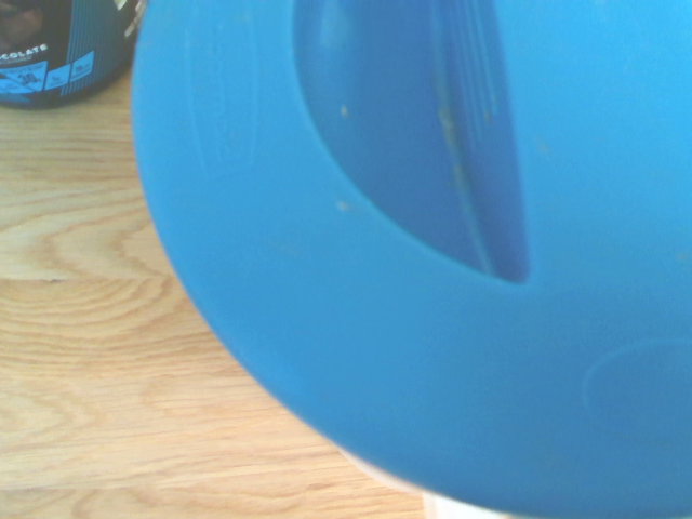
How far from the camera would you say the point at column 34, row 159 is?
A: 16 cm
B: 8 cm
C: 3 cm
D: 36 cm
D: 36 cm
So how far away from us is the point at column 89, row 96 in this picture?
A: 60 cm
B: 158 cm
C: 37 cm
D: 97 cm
C: 37 cm
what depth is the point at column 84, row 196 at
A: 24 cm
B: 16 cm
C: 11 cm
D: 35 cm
D: 35 cm
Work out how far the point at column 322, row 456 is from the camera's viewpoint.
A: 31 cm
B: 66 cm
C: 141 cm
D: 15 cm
A: 31 cm
